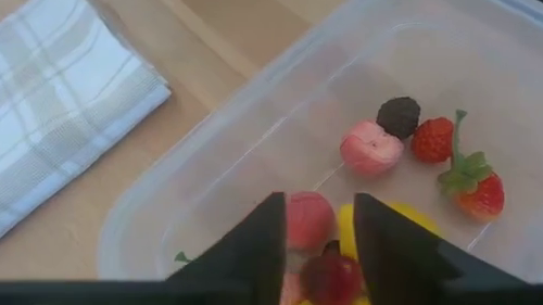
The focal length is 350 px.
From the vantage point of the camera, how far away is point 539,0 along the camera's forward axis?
0.215m

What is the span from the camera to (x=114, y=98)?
23.2 centimetres

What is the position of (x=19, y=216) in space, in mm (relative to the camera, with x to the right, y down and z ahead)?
(-160, 41, 230)

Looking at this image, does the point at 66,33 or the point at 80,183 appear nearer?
the point at 80,183

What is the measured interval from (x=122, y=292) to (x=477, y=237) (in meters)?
0.185

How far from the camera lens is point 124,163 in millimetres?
236

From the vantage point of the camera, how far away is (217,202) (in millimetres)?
210

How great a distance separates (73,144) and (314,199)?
0.166 metres

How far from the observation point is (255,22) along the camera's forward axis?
261mm

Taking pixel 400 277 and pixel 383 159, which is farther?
pixel 383 159

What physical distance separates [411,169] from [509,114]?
2.66 inches

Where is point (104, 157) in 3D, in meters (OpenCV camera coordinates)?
(-0.111, 0.004, 0.241)

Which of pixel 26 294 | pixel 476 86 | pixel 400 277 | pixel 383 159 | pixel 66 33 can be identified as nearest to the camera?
pixel 26 294

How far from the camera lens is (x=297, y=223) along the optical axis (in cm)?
14.8

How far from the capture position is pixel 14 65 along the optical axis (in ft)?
0.884

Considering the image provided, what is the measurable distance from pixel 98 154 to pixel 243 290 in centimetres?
21.8

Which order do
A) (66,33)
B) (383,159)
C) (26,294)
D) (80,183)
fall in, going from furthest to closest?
(66,33), (80,183), (383,159), (26,294)

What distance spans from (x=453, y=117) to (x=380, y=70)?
54mm

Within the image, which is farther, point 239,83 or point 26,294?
point 239,83

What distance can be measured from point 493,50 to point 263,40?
0.497 feet

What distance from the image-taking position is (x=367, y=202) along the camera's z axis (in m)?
0.095

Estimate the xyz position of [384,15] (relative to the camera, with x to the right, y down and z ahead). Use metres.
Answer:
(0.079, -0.095, 0.238)

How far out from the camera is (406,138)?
191 mm
